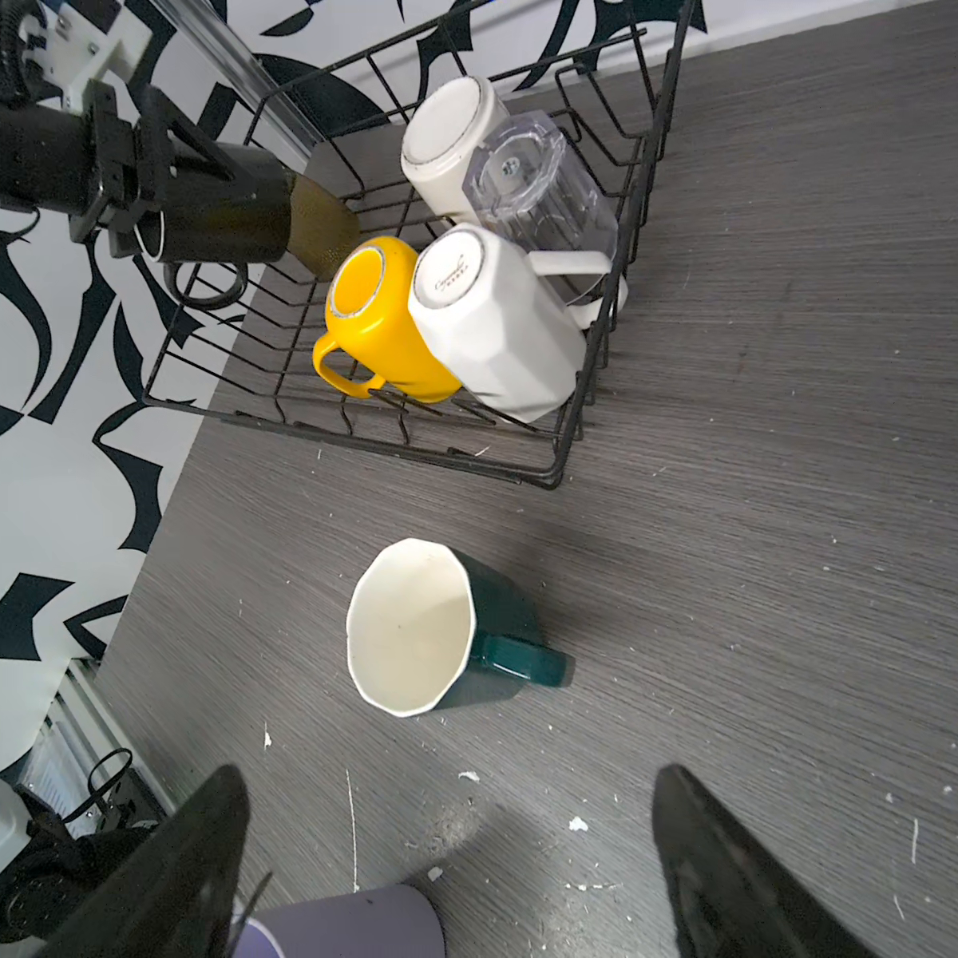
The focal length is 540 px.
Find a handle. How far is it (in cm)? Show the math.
Position in the image: (515, 656)
Opposite edges: (477, 645), (568, 674)
Apparent size = sqrt((568 - 477)^2 + (674 - 645)^2) = 96 px
True size ≈ 4.4 cm
Depth = focal length * true size / apparent size = 540 * 4.4 / 96 = 24.8 cm
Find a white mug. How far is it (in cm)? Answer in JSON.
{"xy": [499, 330], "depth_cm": 28.8}
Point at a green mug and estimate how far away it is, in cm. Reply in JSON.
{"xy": [419, 613], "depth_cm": 33.1}
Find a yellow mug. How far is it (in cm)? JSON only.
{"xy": [371, 327], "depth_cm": 34.3}
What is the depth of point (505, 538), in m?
0.388
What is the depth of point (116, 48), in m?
0.579
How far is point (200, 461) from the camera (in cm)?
66.1
